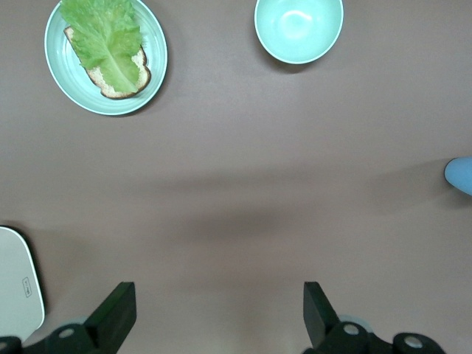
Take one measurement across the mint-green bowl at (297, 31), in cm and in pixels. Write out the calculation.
Real span ≈ 12.9 cm
Edge pixels: (257, 32), (340, 32)
Span in pixels = 340 - 257 = 83 px
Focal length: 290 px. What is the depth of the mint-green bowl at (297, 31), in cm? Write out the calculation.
Depth = focal length × real span / span in pixels = 290 × 12.9 / 83 = 45.1 cm
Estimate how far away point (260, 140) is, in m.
0.53
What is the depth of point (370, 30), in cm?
49.0
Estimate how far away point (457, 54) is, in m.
0.50
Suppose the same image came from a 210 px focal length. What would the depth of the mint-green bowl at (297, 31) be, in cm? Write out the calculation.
Depth = focal length × real span / span in pixels = 210 × 12.9 / 83 = 32.6 cm
